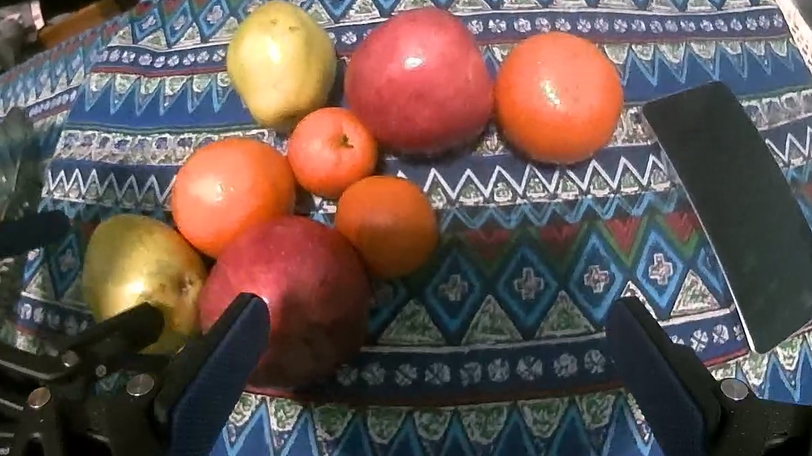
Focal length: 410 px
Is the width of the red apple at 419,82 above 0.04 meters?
Yes
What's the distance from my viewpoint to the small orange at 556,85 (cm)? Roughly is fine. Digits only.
18
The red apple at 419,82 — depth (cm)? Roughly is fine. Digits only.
18
